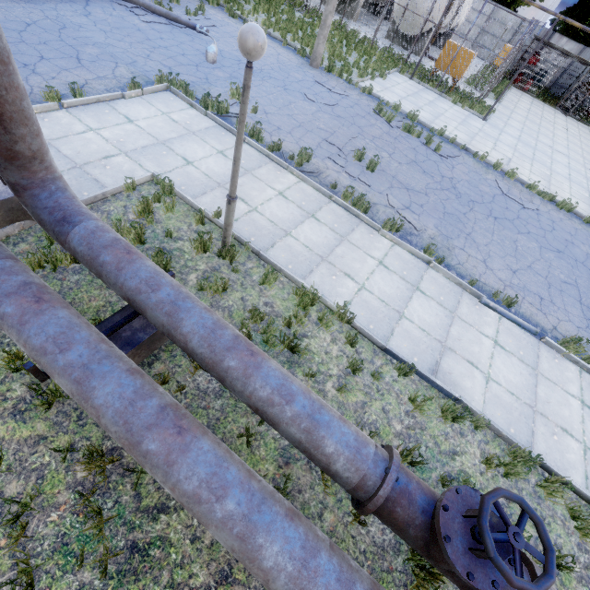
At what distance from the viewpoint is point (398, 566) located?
3.62 m

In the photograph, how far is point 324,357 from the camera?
503cm

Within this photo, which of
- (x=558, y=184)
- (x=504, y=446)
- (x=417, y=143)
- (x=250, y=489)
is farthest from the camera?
(x=558, y=184)

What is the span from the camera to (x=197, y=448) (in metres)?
2.65

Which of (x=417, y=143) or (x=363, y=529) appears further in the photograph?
(x=417, y=143)

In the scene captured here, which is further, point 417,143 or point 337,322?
point 417,143

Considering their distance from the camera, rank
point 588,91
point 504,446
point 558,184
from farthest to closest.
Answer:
point 588,91, point 558,184, point 504,446

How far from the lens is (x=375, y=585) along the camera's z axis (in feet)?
8.29

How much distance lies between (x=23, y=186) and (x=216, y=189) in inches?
147

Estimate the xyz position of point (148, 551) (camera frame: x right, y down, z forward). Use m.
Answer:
(-1.54, 2.70, 3.10)

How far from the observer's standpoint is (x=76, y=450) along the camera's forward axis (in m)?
3.41

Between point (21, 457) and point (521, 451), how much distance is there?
22.4ft

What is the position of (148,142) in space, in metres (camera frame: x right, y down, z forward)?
(-3.52, -3.67, 7.11)

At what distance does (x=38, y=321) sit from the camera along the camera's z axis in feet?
9.48

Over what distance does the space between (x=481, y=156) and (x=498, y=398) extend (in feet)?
37.9

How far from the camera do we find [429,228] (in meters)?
8.38

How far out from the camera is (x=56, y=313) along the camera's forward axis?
299 cm

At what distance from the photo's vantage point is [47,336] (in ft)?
9.32

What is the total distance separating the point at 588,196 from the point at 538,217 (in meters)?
5.97

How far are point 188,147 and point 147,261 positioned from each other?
5.03 m

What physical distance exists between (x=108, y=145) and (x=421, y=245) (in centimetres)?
790

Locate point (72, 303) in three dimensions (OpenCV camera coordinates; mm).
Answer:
(-3299, 130, 4371)

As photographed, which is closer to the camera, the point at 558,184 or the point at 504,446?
the point at 504,446
